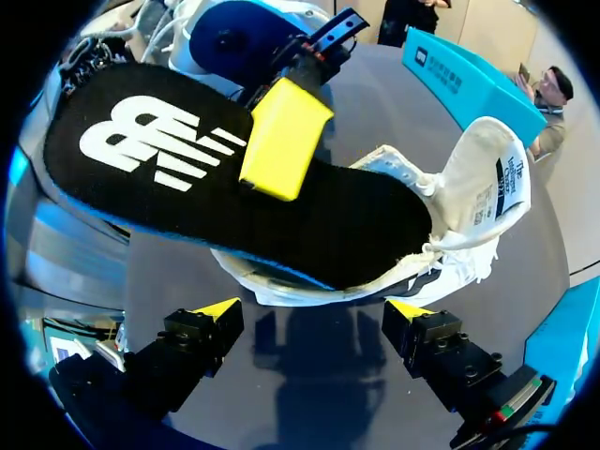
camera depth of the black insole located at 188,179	0.050 meters.
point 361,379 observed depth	0.158 meters.
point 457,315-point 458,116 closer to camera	Point 457,315.
